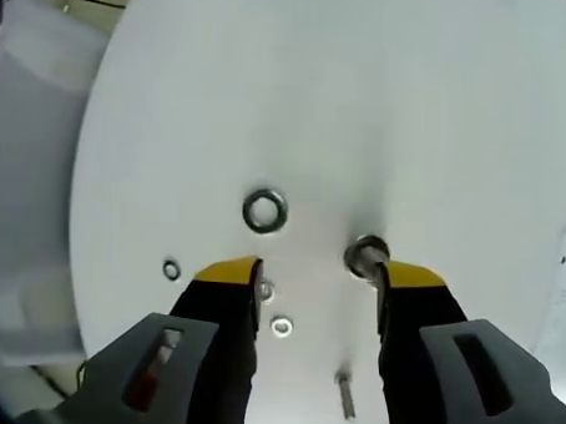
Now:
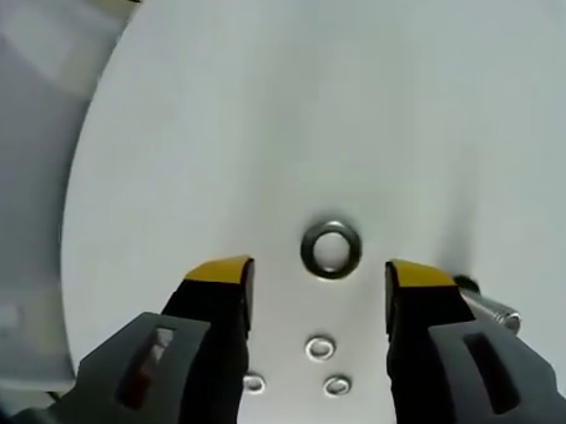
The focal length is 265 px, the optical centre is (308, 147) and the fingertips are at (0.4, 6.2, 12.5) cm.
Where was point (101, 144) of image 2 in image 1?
[101, 143]
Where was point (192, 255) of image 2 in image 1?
[188, 238]
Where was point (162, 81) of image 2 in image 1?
[147, 87]
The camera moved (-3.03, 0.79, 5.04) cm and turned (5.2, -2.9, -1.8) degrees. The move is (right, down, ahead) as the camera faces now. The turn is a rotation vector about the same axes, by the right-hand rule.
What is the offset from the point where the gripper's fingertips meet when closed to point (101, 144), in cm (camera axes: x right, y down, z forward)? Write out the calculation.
Match in image 1: (101, 143)
Lens distortion: too large to triangulate
Depth by eye ≈ 16.7 cm
Right of the camera ≈ -16.7 cm
Down from the camera ≈ -0.3 cm
From the fingertips = (right, down, depth) - fingertips = (-16.7, -0.3, 16.7) - (0.4, 6.2, 12.5) = (-17.1, -6.5, 4.2) cm
Would closing now pinch that exact spot? no
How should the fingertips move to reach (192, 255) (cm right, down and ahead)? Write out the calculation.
Match in image 1: (188, 238)
Lens distortion: too large to triangulate
Depth by eye ≈ 14.4 cm
Right of the camera ≈ -7.2 cm
Down from the camera ≈ 6.7 cm
From the fingertips = (right, down, depth) - fingertips = (-7.2, 6.7, 14.4) - (0.4, 6.2, 12.5) = (-7.6, 0.5, 1.9) cm
Would closing now pinch that exact spot? no
